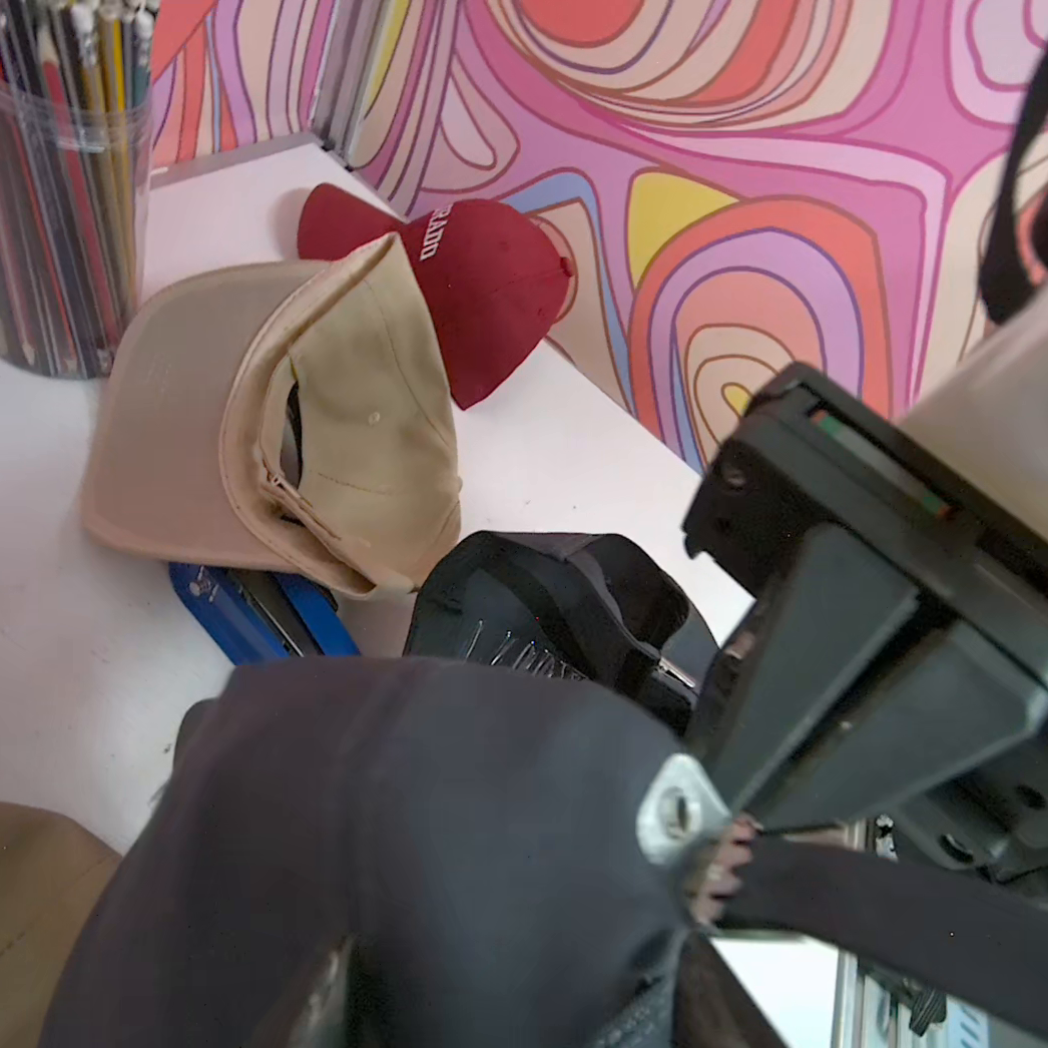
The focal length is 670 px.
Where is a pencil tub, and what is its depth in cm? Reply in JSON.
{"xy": [49, 114], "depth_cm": 29.1}
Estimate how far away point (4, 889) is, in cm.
24.8
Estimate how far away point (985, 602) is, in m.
0.11
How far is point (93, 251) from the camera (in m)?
0.35
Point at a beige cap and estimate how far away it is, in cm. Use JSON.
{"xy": [189, 494], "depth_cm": 35.5}
